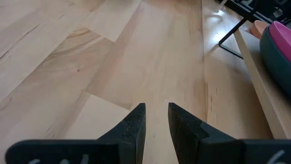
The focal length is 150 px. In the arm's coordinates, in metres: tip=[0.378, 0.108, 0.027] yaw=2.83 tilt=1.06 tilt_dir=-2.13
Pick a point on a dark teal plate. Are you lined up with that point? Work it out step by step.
Dark teal plate: pixel (275, 54)
Where the gripper would land if lowered straight down: (139, 126)
Offset right in the picture ≈ 0.146 m
Offset up in the picture ≈ 0.084 m
Picture right, in the arm's axes = (cos(yaw), sin(yaw)) = (cos(2.83), sin(2.83)) = (-0.952, 0.307)
Picture up, in the arm's axes = (-sin(yaw), cos(yaw)) = (-0.307, -0.952)
Move = offset right × picture right + offset up × picture up = 0.146 × (-0.952, 0.307) + 0.084 × (-0.307, -0.952) = (-0.165, -0.035) m
New position = tip + move = (0.378, 0.108) + (-0.165, -0.035) = (0.213, 0.073) m
Length of the move = √((-0.165)² + (-0.035)²) = 0.169 m
Lined up (within 0.02 m)? 0.169 ≥ 0.02, so no
